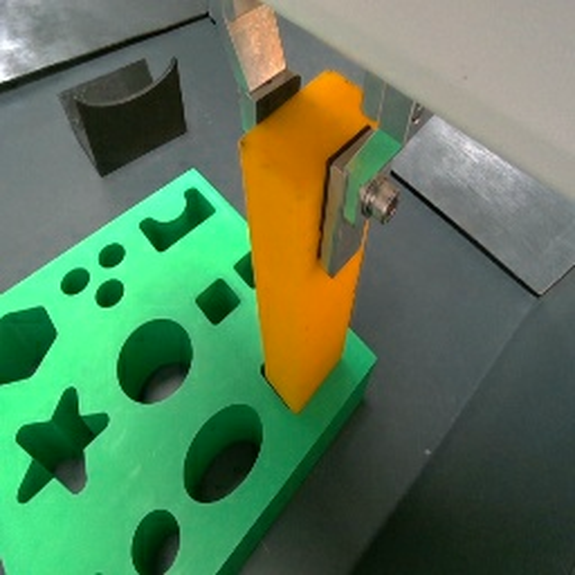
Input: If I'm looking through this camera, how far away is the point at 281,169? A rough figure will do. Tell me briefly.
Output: 115 millimeters or so.
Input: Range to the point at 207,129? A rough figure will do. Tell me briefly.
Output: Somewhere near 477 millimeters.
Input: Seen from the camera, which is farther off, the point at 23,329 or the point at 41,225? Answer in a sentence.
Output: That would be the point at 41,225.
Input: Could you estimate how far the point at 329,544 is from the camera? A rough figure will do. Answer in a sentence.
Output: I'd estimate 241 millimeters.
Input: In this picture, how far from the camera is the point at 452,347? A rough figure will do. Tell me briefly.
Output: Estimated at 323 millimeters.
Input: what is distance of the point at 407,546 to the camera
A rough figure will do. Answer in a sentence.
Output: Its depth is about 204 millimeters.
